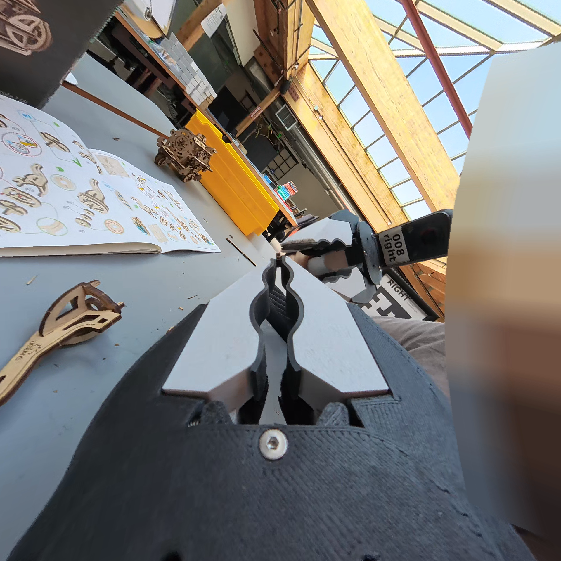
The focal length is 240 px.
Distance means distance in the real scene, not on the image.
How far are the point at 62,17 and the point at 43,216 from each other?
162mm

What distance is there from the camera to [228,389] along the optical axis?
0.218 ft

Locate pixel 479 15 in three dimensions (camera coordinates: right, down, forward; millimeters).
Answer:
(3253, -4321, 3840)

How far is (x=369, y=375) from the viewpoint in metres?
0.07

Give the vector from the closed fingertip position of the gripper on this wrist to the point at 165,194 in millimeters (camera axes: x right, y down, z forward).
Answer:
(-173, -116, 202)

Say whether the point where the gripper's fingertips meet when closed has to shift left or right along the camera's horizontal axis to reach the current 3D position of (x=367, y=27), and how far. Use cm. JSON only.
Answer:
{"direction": "right", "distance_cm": 129.1}

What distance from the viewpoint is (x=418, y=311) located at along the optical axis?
0.83 meters

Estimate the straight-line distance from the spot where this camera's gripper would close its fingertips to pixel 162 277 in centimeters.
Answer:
14.1

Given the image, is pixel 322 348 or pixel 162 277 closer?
pixel 322 348

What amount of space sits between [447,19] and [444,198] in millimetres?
3119

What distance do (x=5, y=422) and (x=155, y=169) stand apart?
392 millimetres

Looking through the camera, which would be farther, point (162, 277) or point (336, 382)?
point (162, 277)

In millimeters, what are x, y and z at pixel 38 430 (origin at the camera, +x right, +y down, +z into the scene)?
(-103, 64, 100)

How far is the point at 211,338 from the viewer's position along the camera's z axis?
0.264ft

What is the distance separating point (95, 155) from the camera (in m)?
0.26

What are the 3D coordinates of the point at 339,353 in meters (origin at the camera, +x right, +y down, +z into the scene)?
(0.019, 0.023, 0.075)

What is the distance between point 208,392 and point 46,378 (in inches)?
4.17

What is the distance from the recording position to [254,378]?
0.234ft

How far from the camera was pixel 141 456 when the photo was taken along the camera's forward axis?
0.05 meters

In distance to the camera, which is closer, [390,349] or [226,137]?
[390,349]

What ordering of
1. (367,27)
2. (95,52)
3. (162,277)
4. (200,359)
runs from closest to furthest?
(200,359) < (162,277) < (95,52) < (367,27)

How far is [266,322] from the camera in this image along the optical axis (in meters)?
0.37

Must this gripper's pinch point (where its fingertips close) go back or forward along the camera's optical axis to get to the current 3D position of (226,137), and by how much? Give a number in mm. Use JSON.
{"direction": "forward", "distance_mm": 4225}

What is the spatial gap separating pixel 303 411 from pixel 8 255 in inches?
10.45

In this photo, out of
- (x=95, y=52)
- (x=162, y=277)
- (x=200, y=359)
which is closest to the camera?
(x=200, y=359)

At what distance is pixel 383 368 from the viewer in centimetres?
7.0

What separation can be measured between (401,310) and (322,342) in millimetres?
882
